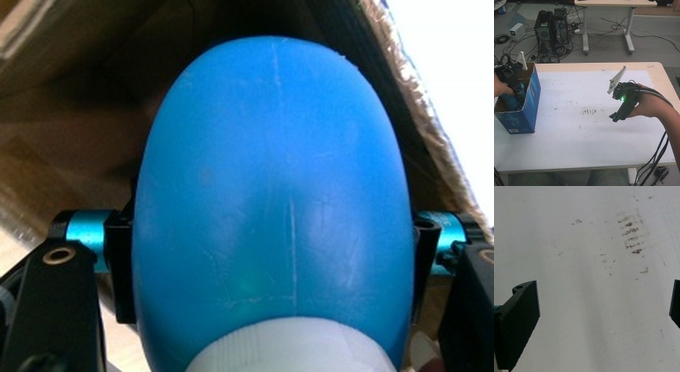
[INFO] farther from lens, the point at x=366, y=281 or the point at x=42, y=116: point at x=42, y=116
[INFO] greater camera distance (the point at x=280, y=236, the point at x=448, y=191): point at x=448, y=191
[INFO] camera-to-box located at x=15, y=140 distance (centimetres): 8.9
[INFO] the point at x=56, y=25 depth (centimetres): 7.7
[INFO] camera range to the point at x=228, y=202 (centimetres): 6.7
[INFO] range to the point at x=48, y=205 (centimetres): 7.8
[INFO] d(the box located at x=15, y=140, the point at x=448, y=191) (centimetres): 11.6
